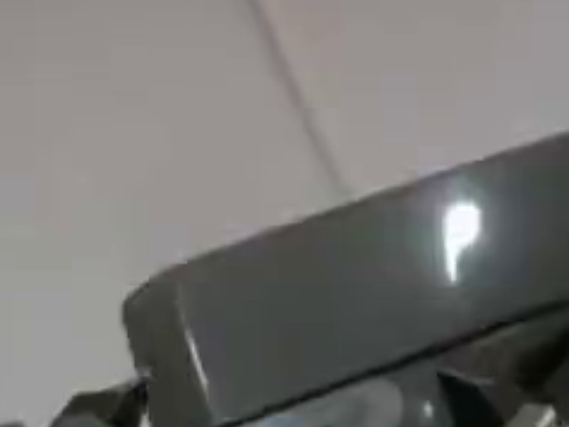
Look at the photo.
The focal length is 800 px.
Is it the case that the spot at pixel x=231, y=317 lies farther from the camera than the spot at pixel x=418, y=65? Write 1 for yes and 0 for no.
0
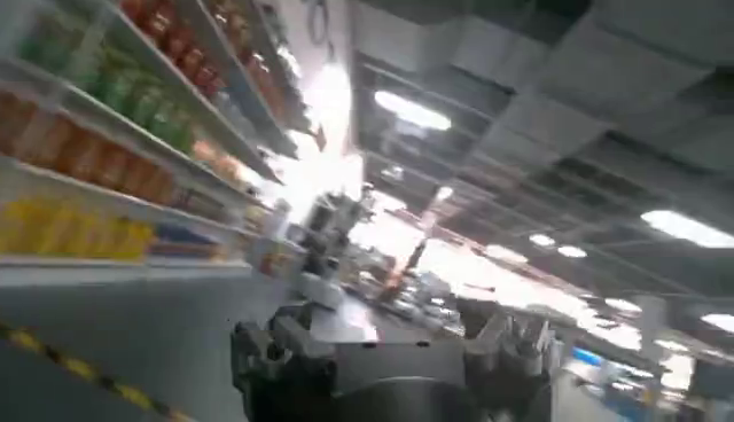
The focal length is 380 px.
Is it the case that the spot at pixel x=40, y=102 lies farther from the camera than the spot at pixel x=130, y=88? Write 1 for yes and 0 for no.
0
